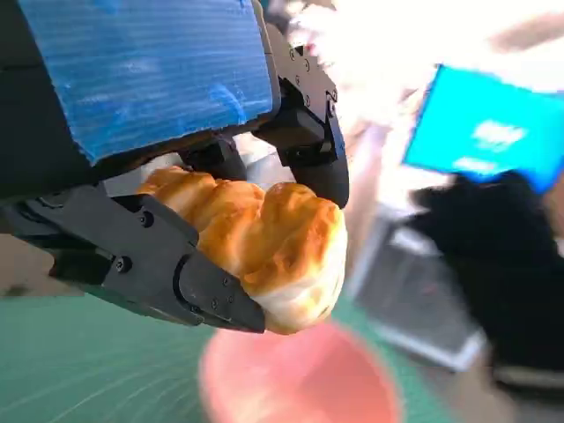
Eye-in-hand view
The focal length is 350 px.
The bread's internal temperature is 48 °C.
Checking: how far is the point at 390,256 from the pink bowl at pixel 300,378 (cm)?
81.8 centimeters
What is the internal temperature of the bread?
48 °C
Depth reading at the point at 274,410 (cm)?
37.3 centimeters
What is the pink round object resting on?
The green surface.
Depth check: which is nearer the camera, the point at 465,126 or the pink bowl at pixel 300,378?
the pink bowl at pixel 300,378
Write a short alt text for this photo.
A black robot gripper with blue tape holds a golden-brown piece of bread above a green surface.
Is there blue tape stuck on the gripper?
Yes, there is.
